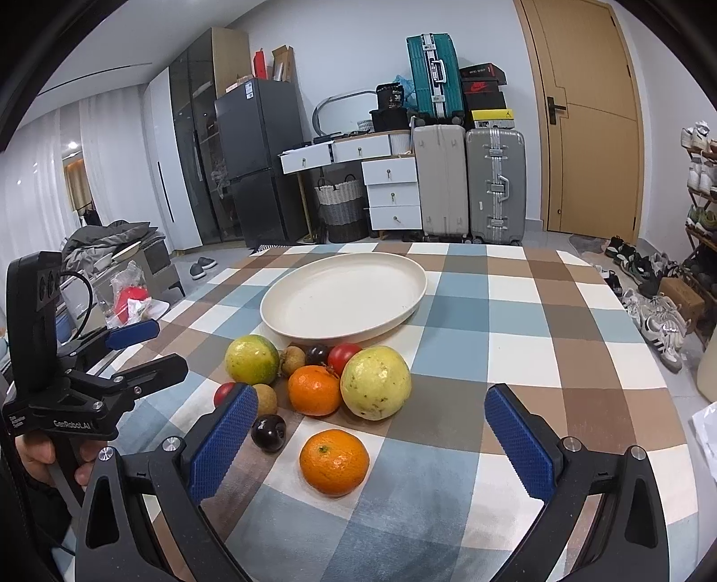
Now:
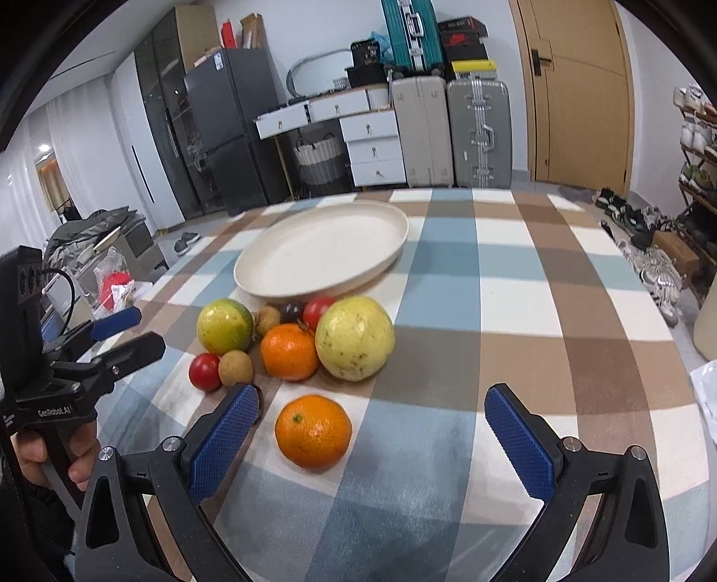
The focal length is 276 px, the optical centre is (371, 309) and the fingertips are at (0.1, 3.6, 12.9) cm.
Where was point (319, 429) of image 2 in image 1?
[342, 459]
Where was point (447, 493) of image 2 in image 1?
[450, 521]
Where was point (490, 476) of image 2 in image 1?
[489, 508]
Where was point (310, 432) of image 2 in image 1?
[335, 461]
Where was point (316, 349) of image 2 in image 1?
[341, 391]
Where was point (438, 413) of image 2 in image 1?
[446, 452]
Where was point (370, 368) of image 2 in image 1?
[388, 410]
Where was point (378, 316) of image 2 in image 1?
[399, 365]
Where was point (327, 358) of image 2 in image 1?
[352, 399]
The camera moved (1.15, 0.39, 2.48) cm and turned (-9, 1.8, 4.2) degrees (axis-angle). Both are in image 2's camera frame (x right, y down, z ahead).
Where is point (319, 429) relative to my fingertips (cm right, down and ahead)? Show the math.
Same point in image 1: (342, 459)
Lens distortion: too large to triangulate
Depth ≈ 13.3 cm
Right of the camera ≈ -2.8 cm
Down from the camera ≈ 6.3 cm
From the fingertips = (right, down, depth) − fingertips = (-2.8, 6.3, 13.3) − (0.1, 3.6, 12.9) = (-2.9, 2.7, 0.4) cm
Is that point where the fingertips would close? no
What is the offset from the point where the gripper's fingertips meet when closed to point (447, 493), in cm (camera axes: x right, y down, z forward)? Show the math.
Same point in image 1: (450, 521)
Lens distortion: too large to triangulate
Depth ≈ 12.4 cm
Right of the camera ≈ 4.2 cm
Down from the camera ≈ 10.2 cm
From the fingertips = (right, down, depth) − fingertips = (4.2, 10.2, 12.4) − (0.1, 3.6, 12.9) = (4.1, 6.6, -0.5) cm
Is that point where the fingertips would close? no
